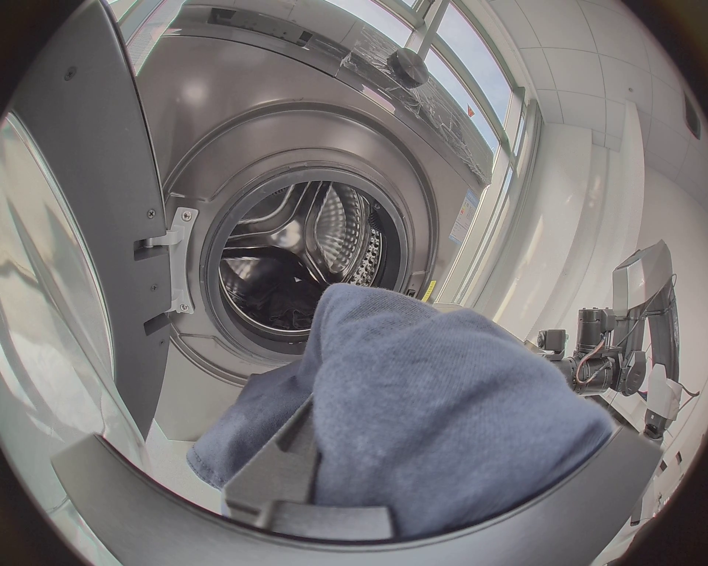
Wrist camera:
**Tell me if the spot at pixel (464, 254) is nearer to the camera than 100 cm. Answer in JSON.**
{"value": false}

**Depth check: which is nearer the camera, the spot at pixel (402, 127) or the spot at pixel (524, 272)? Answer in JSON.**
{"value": "spot at pixel (402, 127)"}

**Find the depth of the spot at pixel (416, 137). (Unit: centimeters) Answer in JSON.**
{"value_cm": 22.6}

